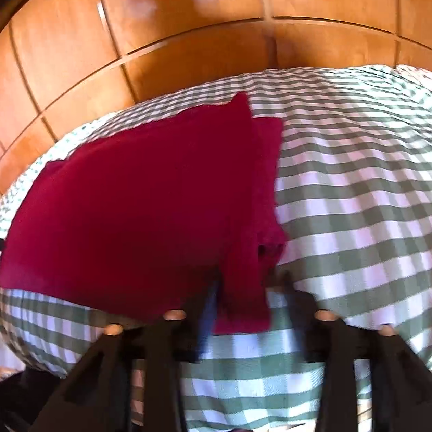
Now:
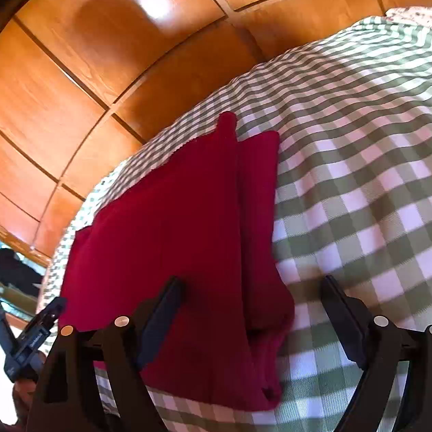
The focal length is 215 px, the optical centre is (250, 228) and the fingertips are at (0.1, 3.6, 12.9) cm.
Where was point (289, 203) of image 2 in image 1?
[287, 168]
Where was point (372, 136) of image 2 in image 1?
[358, 146]
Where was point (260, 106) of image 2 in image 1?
[268, 101]
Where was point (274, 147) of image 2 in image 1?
[279, 131]
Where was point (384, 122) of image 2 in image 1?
[369, 140]
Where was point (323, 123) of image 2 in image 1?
[320, 128]
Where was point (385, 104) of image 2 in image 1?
[372, 130]
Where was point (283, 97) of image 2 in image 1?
[290, 101]
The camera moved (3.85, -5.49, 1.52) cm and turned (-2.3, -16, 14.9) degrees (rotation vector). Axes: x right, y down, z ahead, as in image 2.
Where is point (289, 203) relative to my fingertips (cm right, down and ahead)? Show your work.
Same point in image 1: (287, 168)
Lens distortion: small
With the camera's turn undone = (287, 168) rotated by (2.3, 16, -14.9) degrees = (334, 137)
Shift in y = 137 − 203 = -66 px
Pixels from centre = 137 − 228 = -91 px
Depth = (focal length × move down − pixels from centre × move ahead) / shift = (215 × (-5.49) − (-91) × 1.52) / (-66) = (-1180.35 − (-138.32)) / (-66) = -1042.03 / (-66) = 15.8 cm
Right of the camera = (x − centre x) × depth / focal length = (289 − 250) × 15.8 / 215 = 2.9 cm
Down from the camera = (y − centre y) × depth / focal length = (203 − 228) × 15.8 / 215 = -1.8 cm
From the fingertips = (right, down, depth) − fingertips = (2.9, -1.8, 15.8) − (0.1, 3.6, 12.9) = (2.8, -5.4, 2.9) cm
Would closing now pinch that exact spot? no
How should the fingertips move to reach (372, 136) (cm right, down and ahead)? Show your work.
Same point in image 1: (358, 146)
Lens distortion: too large to triangulate
Estimated depth ≈ 14.9 cm
Right of the camera ≈ 10.4 cm
Down from the camera ≈ -7.8 cm
From the fingertips = (right, down, depth) − fingertips = (10.4, -7.8, 14.9) − (0.1, 3.6, 12.9) = (10.3, -11.4, 2.0) cm
Would closing now pinch that exact spot? no
